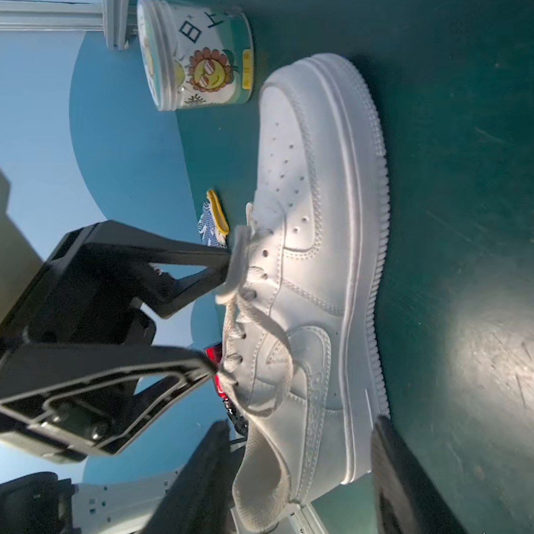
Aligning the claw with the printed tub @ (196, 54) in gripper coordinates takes 3 inches left and 4 inches up.
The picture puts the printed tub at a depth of 11 inches.
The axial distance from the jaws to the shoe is 4 inches.
